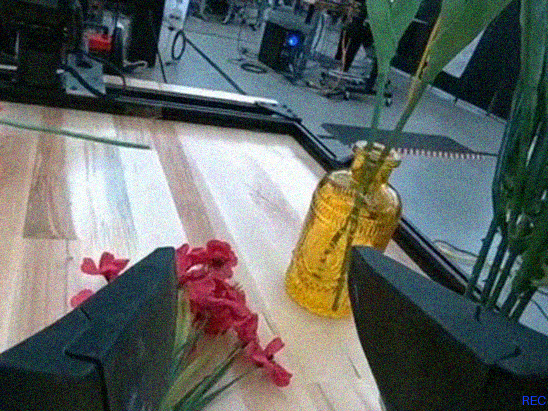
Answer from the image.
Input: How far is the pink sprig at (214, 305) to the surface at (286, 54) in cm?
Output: 455.9 centimetres
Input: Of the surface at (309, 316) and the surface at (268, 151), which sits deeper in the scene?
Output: the surface at (268, 151)
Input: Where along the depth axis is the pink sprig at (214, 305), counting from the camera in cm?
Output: 27.5 centimetres
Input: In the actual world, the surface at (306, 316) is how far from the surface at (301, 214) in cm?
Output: 16.1 centimetres
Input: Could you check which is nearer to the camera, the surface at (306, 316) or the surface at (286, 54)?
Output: the surface at (306, 316)
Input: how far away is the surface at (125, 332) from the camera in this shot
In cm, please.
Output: 6.4 centimetres
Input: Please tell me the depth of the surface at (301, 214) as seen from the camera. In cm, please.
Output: 49.8 centimetres
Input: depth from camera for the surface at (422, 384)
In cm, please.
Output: 7.8 centimetres
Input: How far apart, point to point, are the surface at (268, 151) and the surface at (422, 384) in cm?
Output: 56.7 centimetres
